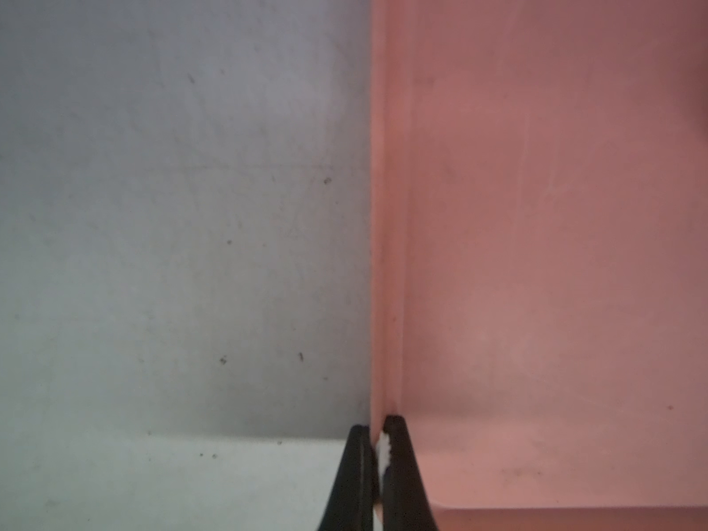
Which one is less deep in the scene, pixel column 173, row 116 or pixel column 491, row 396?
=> Pixel column 173, row 116
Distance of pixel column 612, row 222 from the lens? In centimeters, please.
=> ~7.4 cm
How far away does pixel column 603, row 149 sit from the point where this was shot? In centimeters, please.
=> ~6.9 cm
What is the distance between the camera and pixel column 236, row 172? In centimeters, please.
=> ~7.4 cm
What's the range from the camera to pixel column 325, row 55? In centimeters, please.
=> ~6.6 cm
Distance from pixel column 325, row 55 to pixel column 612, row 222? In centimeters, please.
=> ~7.9 cm
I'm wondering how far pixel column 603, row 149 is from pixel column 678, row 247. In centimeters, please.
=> ~3.4 cm
